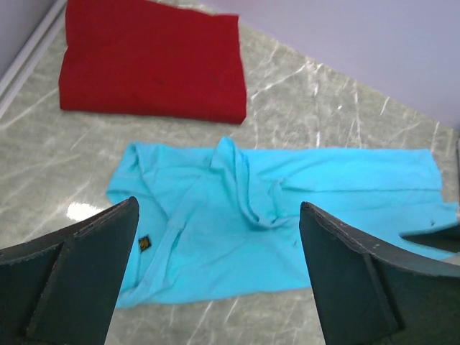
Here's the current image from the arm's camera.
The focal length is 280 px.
From the look of it, the turquoise cloth seen at (221, 206) is sixteen inches from the camera.
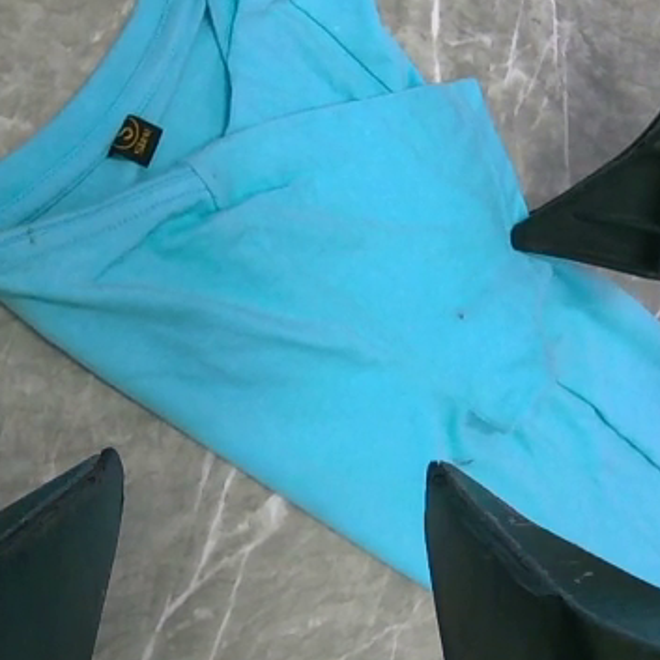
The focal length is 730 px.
From the look of it, the cloth seen at (305, 286) is thirteen inches from the camera.
